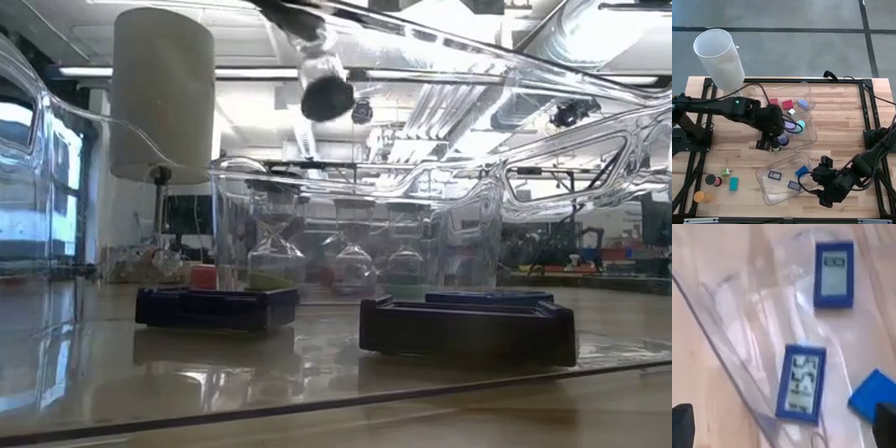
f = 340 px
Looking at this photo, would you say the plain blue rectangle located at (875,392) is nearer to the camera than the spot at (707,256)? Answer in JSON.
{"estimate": true}

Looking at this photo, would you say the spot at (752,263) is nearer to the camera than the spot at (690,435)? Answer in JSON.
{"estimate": false}

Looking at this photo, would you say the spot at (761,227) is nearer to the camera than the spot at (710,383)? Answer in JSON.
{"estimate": false}

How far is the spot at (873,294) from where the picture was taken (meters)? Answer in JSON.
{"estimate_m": 0.319}

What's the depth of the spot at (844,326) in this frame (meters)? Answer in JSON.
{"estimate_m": 0.309}

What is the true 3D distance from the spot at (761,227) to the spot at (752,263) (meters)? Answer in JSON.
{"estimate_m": 0.044}

